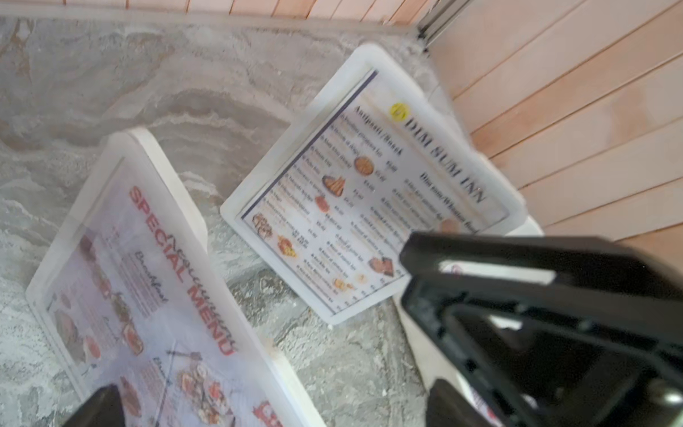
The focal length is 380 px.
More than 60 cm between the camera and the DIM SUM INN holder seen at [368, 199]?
no

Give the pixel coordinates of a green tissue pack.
green tissue pack not visible

